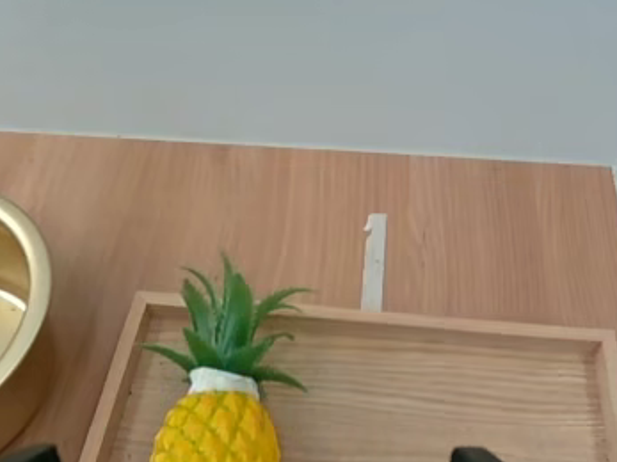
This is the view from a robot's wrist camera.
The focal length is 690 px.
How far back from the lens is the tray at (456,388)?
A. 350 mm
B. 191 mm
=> A. 350 mm
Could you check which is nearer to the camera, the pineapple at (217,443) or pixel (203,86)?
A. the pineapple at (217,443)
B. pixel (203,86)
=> A. the pineapple at (217,443)
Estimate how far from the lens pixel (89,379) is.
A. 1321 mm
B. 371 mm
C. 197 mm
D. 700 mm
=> B. 371 mm
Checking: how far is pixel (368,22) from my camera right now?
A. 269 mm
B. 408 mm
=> B. 408 mm
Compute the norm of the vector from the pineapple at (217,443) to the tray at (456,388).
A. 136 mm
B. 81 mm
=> A. 136 mm
